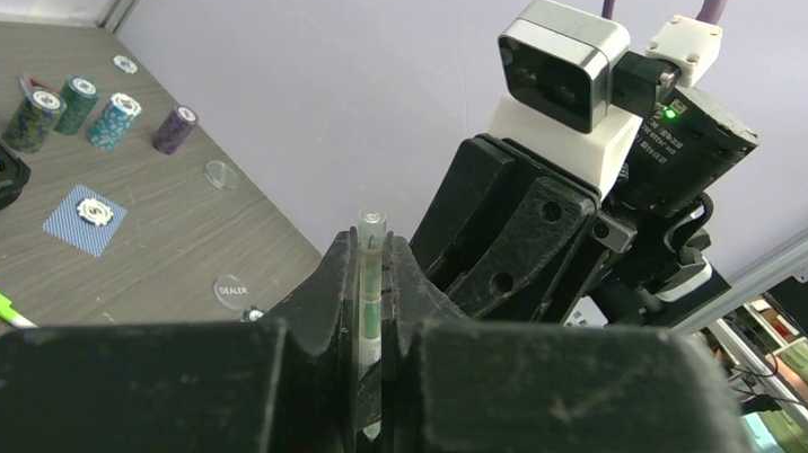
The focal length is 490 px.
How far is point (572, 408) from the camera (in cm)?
3.1
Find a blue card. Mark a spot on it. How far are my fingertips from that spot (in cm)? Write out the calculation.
Where the fingertips would meet: pixel (367, 244), depth ≈ 14.9 cm
Blue card: pixel (88, 233), depth ≈ 53.4 cm
Ahead = object depth − fingertip depth = 53.4 − 14.9 = 38.5 cm
Right of the fingertips ≈ -31.4 cm
Down from the fingertips ≈ 3.5 cm
Total distance = √(ahead² + right² + down²) = √(38.5² + (-31.4)² + 3.5²) = 49.8 cm
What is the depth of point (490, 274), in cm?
18.4
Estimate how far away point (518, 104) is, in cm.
21.5
